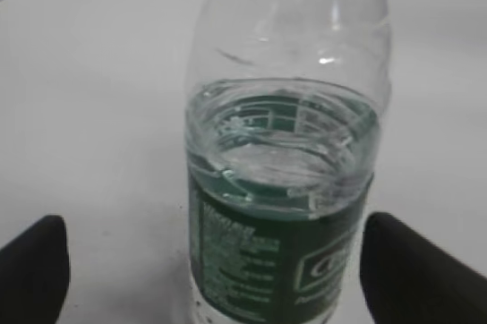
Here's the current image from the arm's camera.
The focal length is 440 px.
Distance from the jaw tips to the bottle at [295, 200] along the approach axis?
Still 6 millimeters.

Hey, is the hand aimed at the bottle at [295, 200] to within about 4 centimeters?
yes

